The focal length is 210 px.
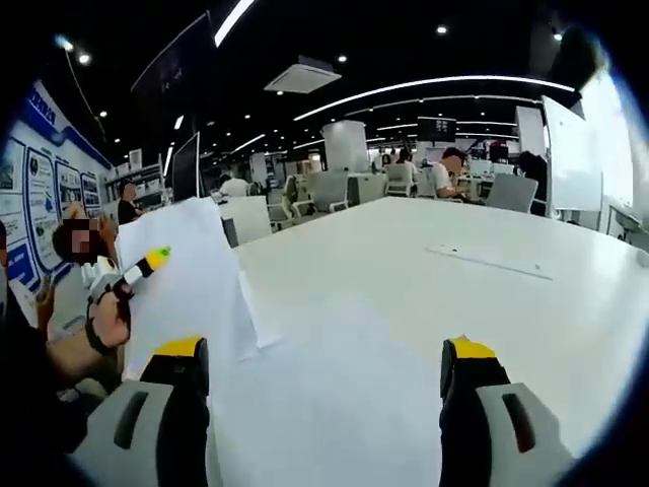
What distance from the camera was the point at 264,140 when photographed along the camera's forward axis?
4.760 m

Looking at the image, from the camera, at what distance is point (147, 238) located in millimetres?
284

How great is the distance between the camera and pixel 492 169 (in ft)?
7.847

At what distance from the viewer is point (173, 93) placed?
2148mm

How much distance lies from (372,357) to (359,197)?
143.61 inches

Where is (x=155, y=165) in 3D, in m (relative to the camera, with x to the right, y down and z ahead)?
(-3.363, -1.609, 3.037)

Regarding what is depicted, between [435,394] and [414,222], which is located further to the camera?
[414,222]

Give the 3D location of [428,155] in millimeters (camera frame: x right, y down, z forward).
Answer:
(1452, -1276, 2556)

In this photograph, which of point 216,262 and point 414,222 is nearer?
point 216,262

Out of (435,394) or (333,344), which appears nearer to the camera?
(435,394)

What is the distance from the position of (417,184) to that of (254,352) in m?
4.002

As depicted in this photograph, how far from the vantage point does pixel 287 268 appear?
0.427m

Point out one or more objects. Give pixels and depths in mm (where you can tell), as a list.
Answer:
- white table (426, 244): 458 mm
- flat white sheet (334, 375): 182 mm
- white board (573, 152)
- long thin strip (489, 261): 331 mm

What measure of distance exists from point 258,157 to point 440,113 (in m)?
4.878

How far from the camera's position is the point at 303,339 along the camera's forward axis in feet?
0.772

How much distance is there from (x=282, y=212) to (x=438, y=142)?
7.917ft

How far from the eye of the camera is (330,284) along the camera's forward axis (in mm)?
352

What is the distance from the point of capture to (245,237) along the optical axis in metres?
2.078
